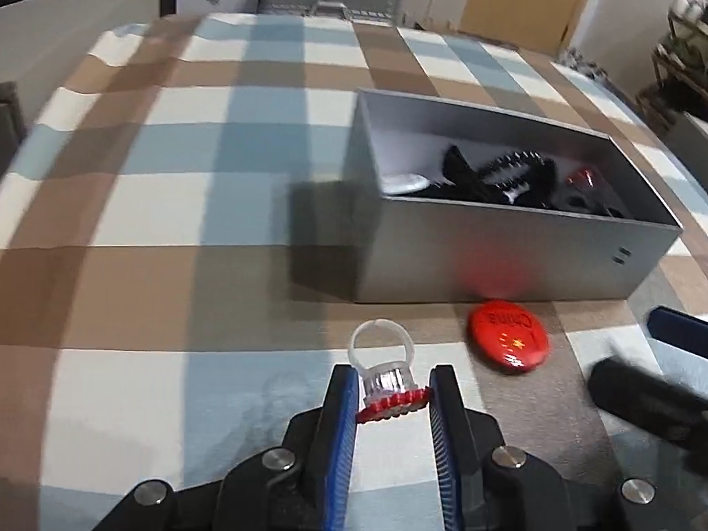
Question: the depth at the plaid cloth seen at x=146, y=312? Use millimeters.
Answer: 169

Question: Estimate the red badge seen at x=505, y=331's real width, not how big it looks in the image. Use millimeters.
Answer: 41

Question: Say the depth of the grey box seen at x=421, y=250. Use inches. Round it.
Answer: 7

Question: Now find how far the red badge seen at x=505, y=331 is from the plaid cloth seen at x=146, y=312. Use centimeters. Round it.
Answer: 17

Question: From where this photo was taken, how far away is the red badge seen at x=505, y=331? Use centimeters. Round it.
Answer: 20

